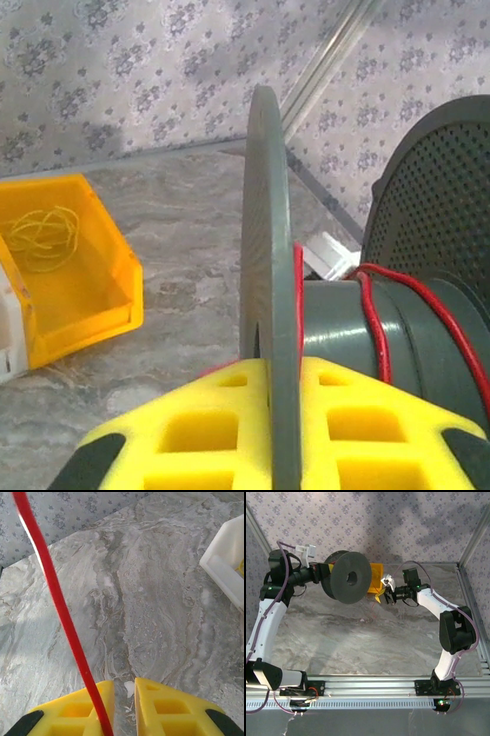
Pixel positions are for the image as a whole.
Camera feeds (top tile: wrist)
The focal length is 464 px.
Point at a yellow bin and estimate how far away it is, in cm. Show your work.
Pixel: (107, 290)
Edge pixels: (36, 179), (95, 343)
Apparent span = √((95 - 36)² + (343 - 179)²) = 174 px
True span ≈ 18.4 cm
Depth = focal length · true span / apparent span = 464 · 18.4 / 174 = 49.1 cm
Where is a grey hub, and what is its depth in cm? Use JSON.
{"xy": [419, 319], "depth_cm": 12.2}
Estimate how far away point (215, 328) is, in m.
0.578
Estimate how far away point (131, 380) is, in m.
0.479
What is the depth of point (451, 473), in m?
0.055
